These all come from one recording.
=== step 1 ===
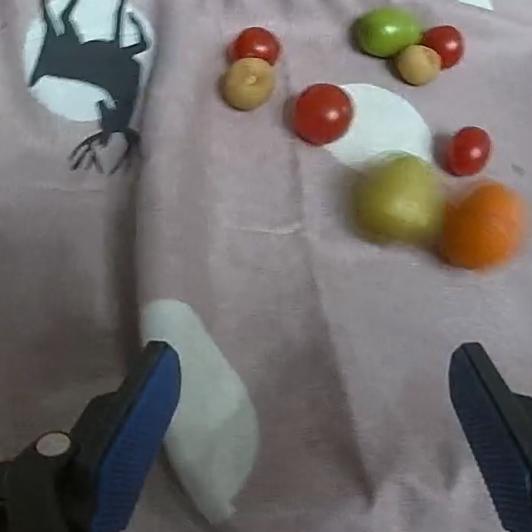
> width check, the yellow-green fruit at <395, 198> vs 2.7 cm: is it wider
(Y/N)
Y
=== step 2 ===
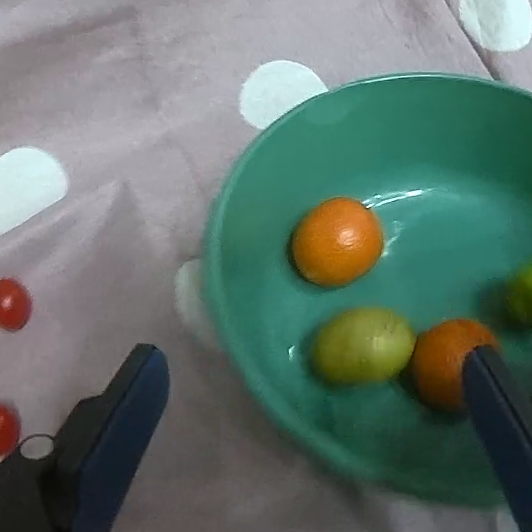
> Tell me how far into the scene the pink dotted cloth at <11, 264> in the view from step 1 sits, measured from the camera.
Approx. 15.8 cm
